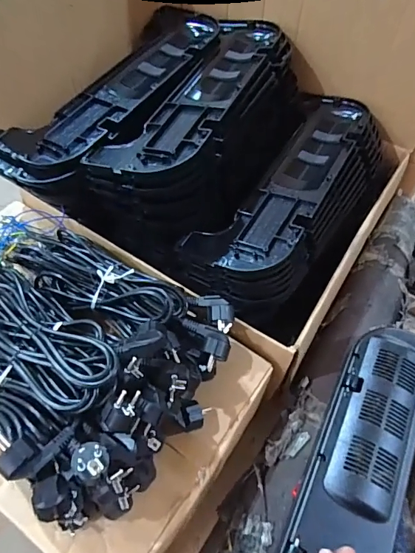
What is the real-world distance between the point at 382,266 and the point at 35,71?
71.3 cm

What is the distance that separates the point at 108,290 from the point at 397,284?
0.529 meters

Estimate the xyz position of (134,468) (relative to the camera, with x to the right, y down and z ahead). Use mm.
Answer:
(-81, 213, 459)

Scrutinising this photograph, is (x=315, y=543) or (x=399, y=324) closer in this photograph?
(x=315, y=543)

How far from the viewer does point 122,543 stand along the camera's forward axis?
18.29 inches

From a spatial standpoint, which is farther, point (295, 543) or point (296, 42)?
point (296, 42)

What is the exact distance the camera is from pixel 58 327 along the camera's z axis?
531 mm

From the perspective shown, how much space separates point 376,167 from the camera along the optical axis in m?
0.811

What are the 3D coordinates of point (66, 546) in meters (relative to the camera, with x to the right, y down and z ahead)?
(-0.157, 0.301, 0.461)

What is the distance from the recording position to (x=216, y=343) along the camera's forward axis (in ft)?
1.711

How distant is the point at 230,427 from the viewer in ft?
1.772

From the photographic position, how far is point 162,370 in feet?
1.581

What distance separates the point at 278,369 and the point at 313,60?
2.075 ft

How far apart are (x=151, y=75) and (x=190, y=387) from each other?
56.9 centimetres

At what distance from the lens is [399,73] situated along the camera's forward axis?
772 mm

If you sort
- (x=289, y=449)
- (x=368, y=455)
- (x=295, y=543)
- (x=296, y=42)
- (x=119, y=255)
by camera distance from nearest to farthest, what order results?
1. (x=295, y=543)
2. (x=368, y=455)
3. (x=289, y=449)
4. (x=119, y=255)
5. (x=296, y=42)

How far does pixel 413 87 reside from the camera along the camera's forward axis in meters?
0.770

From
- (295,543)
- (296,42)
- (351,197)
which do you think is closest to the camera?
(295,543)

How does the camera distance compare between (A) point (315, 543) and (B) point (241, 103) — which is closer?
(A) point (315, 543)

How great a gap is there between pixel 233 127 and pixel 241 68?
0.144 m

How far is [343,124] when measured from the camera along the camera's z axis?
79.0 cm

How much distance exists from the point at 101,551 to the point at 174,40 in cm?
83.4

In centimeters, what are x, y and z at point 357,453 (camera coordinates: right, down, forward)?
(19.3, 22.9, 53.3)
